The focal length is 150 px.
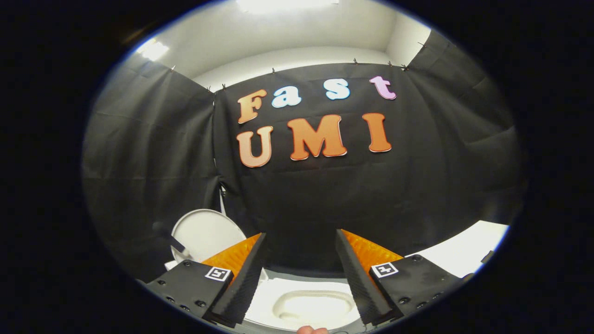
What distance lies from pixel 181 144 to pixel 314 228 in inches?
51.21

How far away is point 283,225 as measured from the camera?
1124 millimetres

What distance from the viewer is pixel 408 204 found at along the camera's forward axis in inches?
34.58

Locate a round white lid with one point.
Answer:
(204, 234)

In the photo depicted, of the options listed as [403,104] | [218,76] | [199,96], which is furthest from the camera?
[218,76]

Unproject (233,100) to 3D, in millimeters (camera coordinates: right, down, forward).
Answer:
(-690, -840, 1264)

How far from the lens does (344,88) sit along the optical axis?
3.218 ft

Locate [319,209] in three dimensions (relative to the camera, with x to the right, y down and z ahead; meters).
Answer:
(0.124, 0.296, 1.040)

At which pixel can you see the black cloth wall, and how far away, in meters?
(301, 195), 1.070 meters

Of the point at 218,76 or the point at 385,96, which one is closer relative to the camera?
the point at 385,96

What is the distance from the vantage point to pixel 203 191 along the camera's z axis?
110.3 cm

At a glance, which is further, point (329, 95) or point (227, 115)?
point (227, 115)

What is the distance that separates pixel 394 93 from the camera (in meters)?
0.880

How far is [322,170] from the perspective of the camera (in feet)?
3.368

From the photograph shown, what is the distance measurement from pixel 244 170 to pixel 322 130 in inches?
28.65

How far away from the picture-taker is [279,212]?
1.129 meters

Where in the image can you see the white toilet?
(278, 301)

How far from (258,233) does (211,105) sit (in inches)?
62.28

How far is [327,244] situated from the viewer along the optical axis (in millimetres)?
1030

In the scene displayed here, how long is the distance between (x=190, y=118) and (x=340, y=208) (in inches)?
60.13
